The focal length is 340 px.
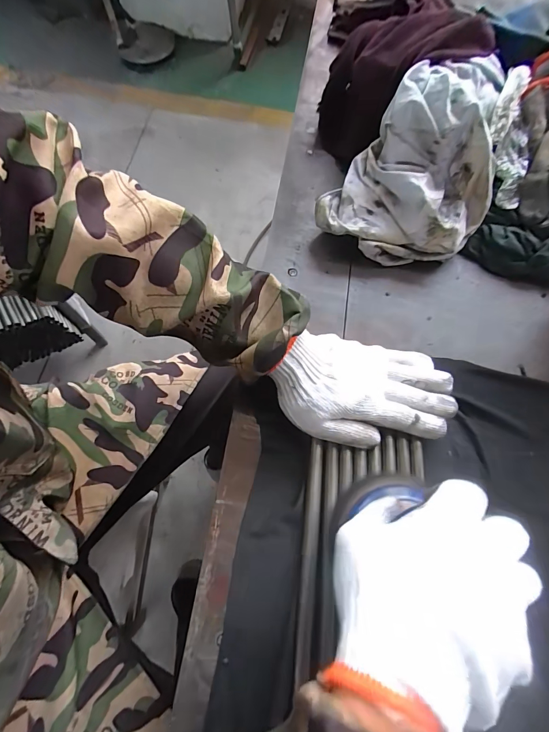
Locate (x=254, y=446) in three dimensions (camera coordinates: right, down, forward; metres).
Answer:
(-0.020, 0.079, 0.331)

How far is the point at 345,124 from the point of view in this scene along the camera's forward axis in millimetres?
452

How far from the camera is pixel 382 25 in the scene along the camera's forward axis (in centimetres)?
42.4

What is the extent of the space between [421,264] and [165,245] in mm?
309

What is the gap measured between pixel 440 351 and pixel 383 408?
122 mm

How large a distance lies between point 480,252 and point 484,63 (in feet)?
0.752

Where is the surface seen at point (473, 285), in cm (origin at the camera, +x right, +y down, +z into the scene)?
(24.3, -9.8, 41.2)

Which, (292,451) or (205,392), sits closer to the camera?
(292,451)

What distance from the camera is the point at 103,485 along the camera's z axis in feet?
1.238

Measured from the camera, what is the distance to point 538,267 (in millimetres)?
399

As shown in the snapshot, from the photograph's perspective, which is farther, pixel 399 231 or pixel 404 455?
pixel 399 231

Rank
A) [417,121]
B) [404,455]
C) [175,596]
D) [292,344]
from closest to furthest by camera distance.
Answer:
[292,344] < [404,455] < [417,121] < [175,596]

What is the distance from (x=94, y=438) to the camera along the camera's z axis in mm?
391

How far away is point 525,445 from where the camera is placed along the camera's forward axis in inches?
13.60

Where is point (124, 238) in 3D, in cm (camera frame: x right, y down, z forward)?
(-10.0, -8.4, 22.4)

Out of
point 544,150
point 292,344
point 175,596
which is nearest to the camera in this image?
point 292,344

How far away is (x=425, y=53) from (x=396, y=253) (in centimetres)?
21.8

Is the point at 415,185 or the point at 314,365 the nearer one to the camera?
the point at 314,365

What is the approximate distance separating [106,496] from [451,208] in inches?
20.08

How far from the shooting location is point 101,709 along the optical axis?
0.339 m

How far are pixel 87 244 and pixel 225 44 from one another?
1766 millimetres

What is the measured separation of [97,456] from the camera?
385 mm

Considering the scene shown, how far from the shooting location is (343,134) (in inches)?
17.74
